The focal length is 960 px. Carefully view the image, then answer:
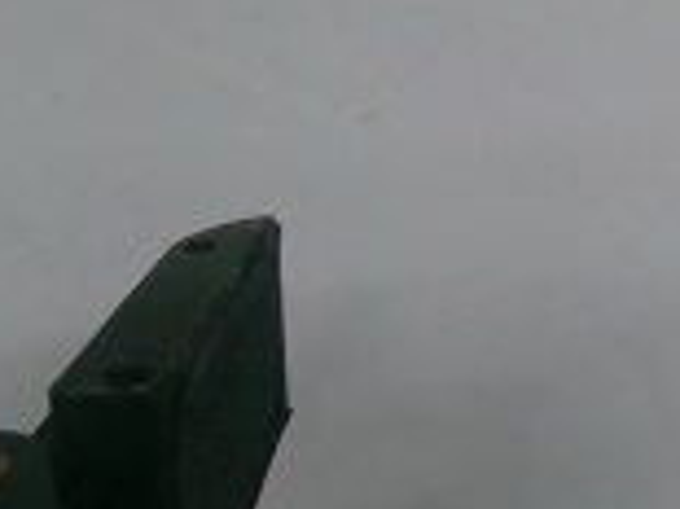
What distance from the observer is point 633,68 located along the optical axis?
0.579 ft

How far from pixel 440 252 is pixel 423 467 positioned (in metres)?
0.04

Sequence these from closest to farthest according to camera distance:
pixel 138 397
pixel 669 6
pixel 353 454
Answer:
pixel 138 397 → pixel 353 454 → pixel 669 6

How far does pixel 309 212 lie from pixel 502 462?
0.166 ft

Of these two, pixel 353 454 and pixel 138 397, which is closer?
pixel 138 397

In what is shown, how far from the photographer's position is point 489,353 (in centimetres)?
14.4

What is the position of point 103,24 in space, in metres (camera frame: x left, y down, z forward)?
(0.041, -0.041, 0.175)

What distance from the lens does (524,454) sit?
0.14 meters

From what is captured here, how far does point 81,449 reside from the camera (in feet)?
0.23

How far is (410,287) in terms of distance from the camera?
5.89 inches

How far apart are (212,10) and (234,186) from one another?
1.57 inches

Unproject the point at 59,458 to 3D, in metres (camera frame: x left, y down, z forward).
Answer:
(0.019, 0.014, 0.070)

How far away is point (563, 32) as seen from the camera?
7.09 inches

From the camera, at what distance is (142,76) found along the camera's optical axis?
16.9 centimetres

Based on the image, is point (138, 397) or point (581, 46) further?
point (581, 46)

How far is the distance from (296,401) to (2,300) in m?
0.04

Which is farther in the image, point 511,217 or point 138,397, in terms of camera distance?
point 511,217

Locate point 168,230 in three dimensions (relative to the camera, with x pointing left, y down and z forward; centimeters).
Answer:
(2.6, -0.4, 15.3)

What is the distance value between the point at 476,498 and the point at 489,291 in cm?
3.3

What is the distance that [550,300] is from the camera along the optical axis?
0.15 metres

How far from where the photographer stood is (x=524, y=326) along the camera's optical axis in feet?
0.48

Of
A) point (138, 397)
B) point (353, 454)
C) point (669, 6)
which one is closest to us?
point (138, 397)

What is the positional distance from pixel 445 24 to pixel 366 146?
0.03 m
